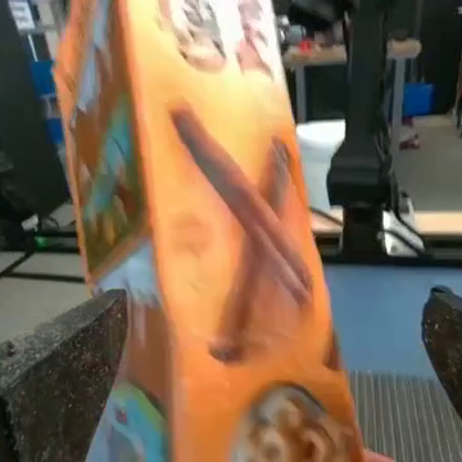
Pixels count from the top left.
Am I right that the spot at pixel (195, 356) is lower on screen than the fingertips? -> yes
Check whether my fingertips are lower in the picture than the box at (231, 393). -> no
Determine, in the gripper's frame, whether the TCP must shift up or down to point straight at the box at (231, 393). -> down
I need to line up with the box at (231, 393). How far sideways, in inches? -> 0.4 left
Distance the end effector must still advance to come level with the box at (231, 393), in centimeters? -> 0.6
